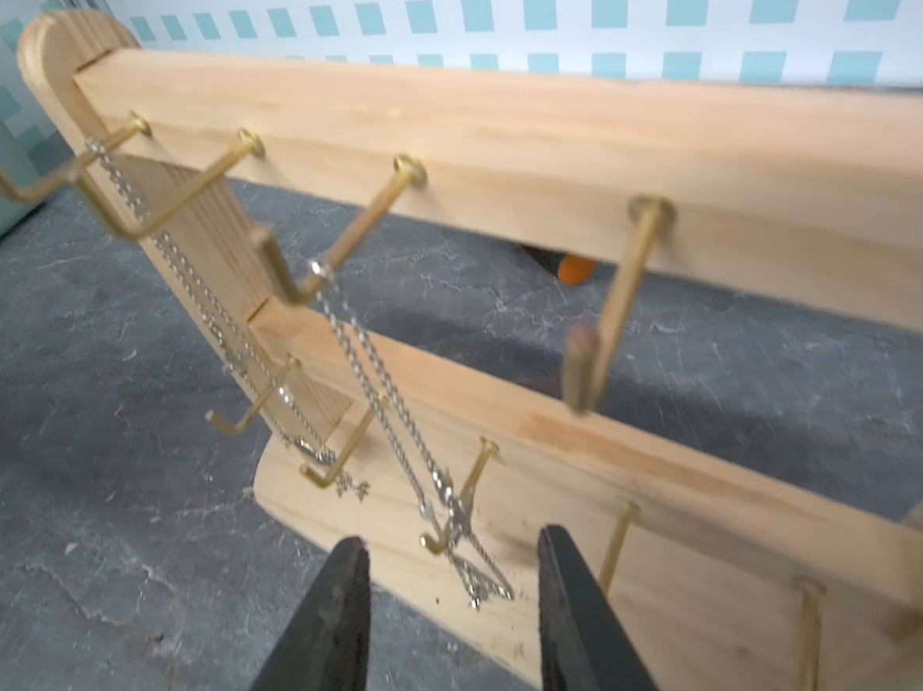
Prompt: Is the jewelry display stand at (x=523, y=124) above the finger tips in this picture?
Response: Yes.

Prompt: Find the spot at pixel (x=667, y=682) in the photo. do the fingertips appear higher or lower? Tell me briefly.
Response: In the photo, the fingertips appear higher than the spot at pixel (x=667, y=682).

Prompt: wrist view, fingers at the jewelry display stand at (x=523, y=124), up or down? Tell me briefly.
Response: Up in the wrist-cam view.

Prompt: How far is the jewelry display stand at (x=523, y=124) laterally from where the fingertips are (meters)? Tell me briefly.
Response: Approximately 0.010 metres to the right.

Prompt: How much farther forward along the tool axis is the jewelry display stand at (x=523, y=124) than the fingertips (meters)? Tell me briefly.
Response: 0.017 metres in the pointing direction.

